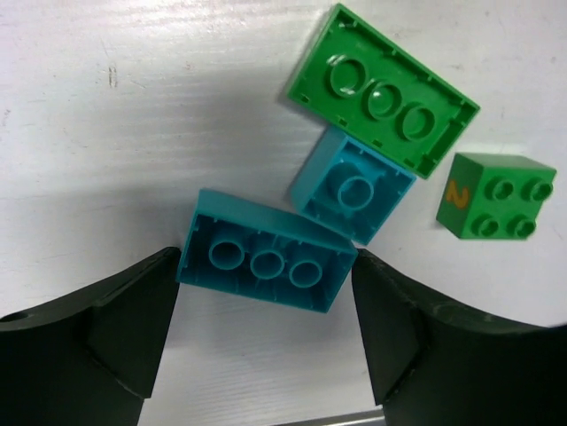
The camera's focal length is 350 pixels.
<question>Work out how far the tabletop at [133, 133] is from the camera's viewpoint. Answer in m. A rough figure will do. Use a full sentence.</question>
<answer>The camera is separated from the tabletop at [133, 133] by 0.13 meters.</answer>
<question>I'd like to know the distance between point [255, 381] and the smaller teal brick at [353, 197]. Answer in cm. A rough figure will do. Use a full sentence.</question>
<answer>As the crow flies, point [255, 381] to the smaller teal brick at [353, 197] is 12 centimeters.</answer>
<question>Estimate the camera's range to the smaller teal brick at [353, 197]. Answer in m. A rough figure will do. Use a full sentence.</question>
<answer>The camera sees the smaller teal brick at [353, 197] at a depth of 0.13 meters.</answer>
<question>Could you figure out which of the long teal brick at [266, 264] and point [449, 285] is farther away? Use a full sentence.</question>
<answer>Seen from the camera, of the long teal brick at [266, 264] and point [449, 285] the further one is point [449, 285].</answer>
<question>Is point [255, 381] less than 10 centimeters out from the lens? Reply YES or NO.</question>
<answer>NO</answer>
